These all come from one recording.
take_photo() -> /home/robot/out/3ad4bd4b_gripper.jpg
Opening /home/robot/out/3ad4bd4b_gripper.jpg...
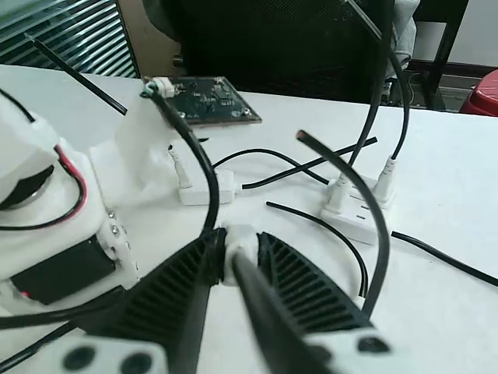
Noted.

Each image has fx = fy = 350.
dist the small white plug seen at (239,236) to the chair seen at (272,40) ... 49.2 cm
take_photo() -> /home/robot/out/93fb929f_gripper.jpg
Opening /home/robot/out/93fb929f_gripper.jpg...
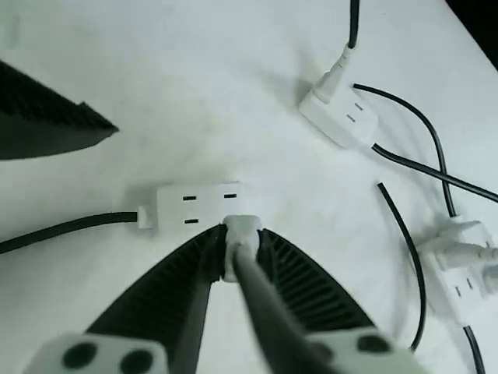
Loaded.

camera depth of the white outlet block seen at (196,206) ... 18.3 cm
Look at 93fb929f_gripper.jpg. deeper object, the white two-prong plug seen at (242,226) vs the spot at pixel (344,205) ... the spot at pixel (344,205)
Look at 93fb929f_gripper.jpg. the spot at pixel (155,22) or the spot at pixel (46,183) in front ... the spot at pixel (46,183)
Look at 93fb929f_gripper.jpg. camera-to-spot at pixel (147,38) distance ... 21.4 cm
